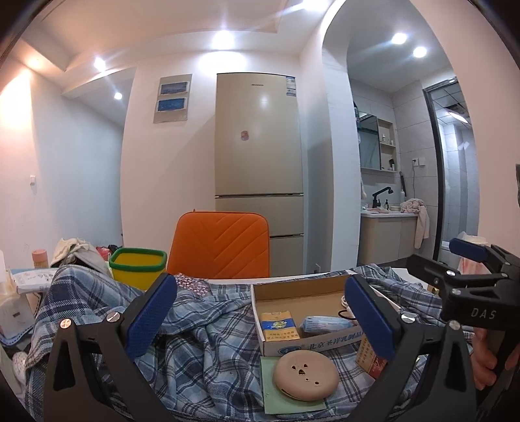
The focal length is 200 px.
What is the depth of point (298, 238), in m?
1.20
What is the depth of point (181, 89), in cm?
144.9
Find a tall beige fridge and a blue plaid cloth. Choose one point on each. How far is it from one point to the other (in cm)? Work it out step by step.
Tall beige fridge: pixel (257, 123), depth ≈ 109.7 cm
Blue plaid cloth: pixel (201, 364), depth ≈ 20.6 cm
Difference in the image plane ≈ 75.2 cm
Depth difference = 109.7 − 20.6 = 89.1 cm
Straight-line distance = √(difference in the image plane² + depth difference²) = √(75.2² + 89.1²) = 116.6 cm
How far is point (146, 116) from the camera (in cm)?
143.3
